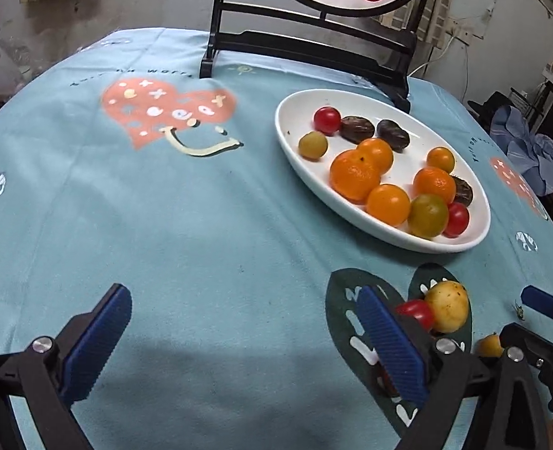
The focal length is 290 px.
1. Farther one, pixel (243, 313) or pixel (54, 150)? Answer in JSON.
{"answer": "pixel (54, 150)"}
2. Now find how far the spotted yellow fruit at (448, 305) is from pixel (54, 150). (Unit: inches) Answer in JSON.
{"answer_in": 13.6}
3. distance camera the spotted yellow fruit at (448, 305)
(Unit: inches) Answer in JSON.
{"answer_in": 6.7}
4. Pixel (220, 276) or pixel (231, 193): which one is nearer the camera? Answer in JSON.
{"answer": "pixel (220, 276)"}
5. From the camera's point of view, which is nearer: pixel (219, 132) or pixel (353, 107)? Answer in JSON.
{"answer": "pixel (219, 132)"}
6. How far is pixel (477, 214) from me, looking through this camera? (Unit: inches) Answer in JSON.
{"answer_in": 10.0}
7. Taking depth into account, what's the distance between pixel (243, 313) and pixel (231, 193)? (Unit: inches) Answer in JSON.
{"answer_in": 3.8}
